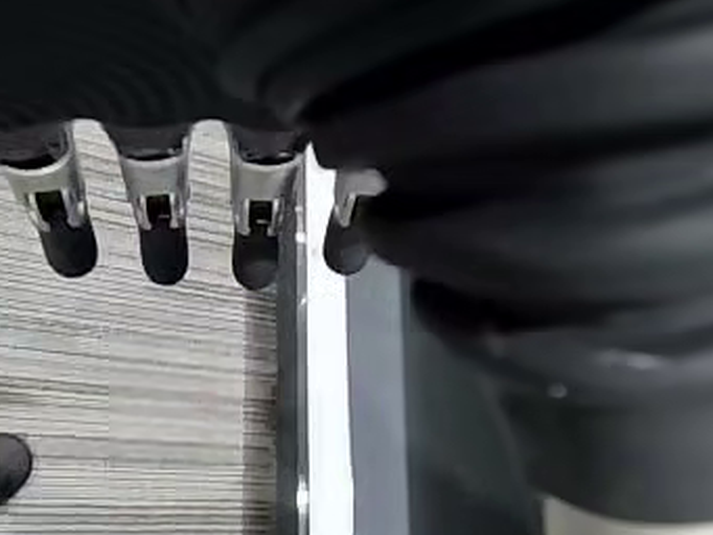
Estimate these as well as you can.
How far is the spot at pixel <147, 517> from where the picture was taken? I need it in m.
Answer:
Looks like 0.599 m.
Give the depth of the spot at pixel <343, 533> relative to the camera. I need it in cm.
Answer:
It's roughly 55.5 cm from the lens.
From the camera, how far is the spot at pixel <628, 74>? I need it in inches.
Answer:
About 2.0 in.
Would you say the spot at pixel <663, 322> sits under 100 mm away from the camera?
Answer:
yep
